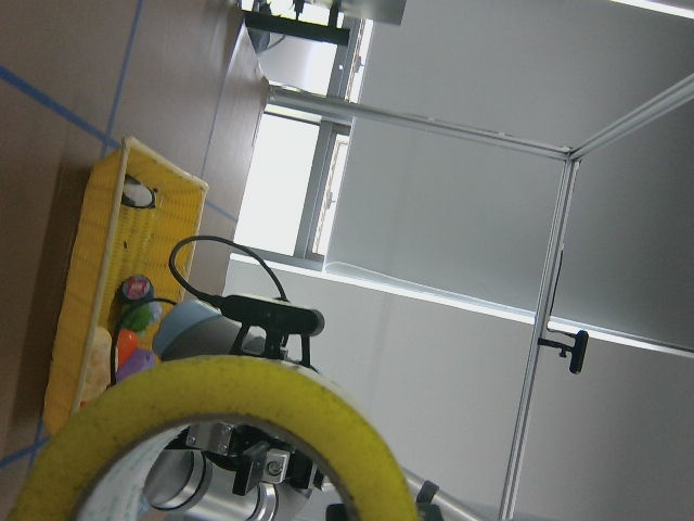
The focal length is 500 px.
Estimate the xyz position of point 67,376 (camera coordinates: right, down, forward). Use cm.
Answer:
(-34.3, 13.9, 61.8)

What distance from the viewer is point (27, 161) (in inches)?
21.26

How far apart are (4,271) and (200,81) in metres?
0.535

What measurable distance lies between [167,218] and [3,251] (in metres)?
0.345

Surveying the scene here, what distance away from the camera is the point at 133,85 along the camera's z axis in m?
0.714

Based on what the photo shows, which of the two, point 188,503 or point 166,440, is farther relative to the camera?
point 188,503

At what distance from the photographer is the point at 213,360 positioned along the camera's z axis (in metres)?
0.113

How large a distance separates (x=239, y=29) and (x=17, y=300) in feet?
2.518

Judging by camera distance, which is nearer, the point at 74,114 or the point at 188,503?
the point at 188,503

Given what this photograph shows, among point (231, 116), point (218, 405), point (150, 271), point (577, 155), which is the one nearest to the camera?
point (218, 405)

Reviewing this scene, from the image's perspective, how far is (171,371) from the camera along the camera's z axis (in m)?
0.115

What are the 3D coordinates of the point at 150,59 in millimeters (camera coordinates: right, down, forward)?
(-290, -300, 741)

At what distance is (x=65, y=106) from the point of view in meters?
0.581

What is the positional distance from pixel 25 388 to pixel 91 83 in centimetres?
37.8

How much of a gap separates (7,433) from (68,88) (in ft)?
1.322

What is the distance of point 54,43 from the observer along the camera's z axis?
540 millimetres

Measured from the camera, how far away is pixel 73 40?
0.568 meters

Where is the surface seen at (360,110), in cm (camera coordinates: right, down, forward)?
(4.2, -47.5, 157.0)

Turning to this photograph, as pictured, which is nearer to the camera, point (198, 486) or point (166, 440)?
point (166, 440)

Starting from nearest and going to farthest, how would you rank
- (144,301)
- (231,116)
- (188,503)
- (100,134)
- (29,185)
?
(188,503), (29,185), (100,134), (144,301), (231,116)

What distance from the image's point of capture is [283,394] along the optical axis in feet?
0.367

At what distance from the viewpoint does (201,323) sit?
20.91 inches

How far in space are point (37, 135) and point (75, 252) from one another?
0.159 m
